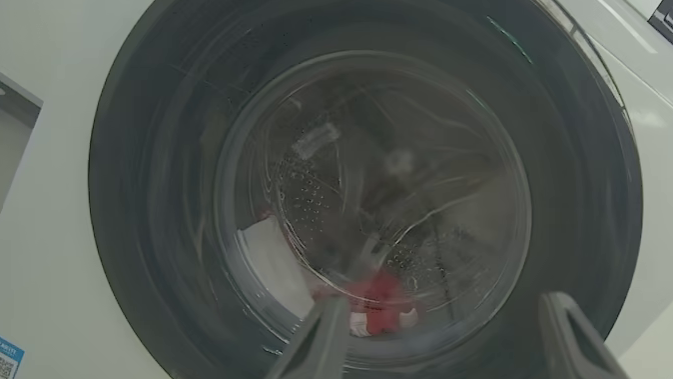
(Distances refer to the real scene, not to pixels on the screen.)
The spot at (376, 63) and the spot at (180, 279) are 0.26 meters apart.
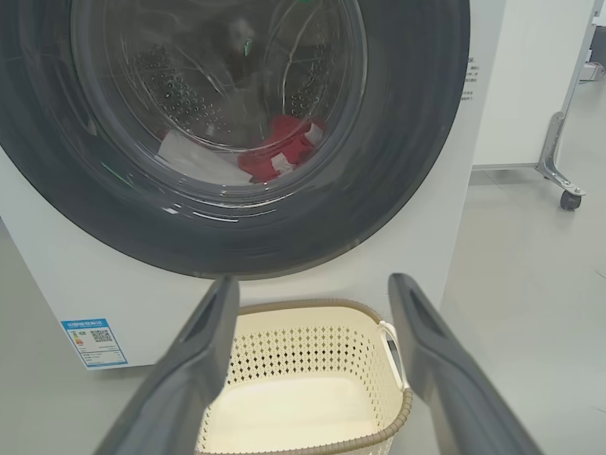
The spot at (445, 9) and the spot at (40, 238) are 0.51 meters apart.
